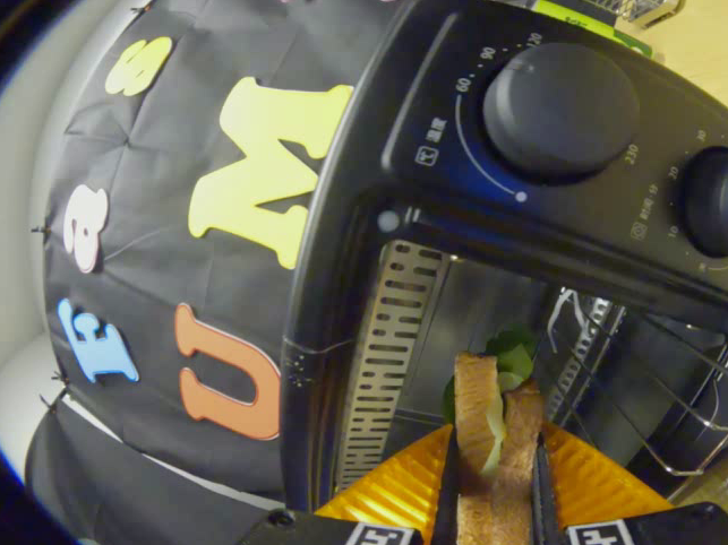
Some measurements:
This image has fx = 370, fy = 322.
pixel 225,154 / the toaster oven at 394,209 distance: 67.4 cm
pixel 667,287 distance from lens: 7.4 cm
relative depth pixel 225,154 wrt the toaster oven at 394,209: 55.6 cm
pixel 580,196 distance to camera: 7.1 cm
pixel 242,81 vs pixel 592,251 depth delta: 54.7 cm
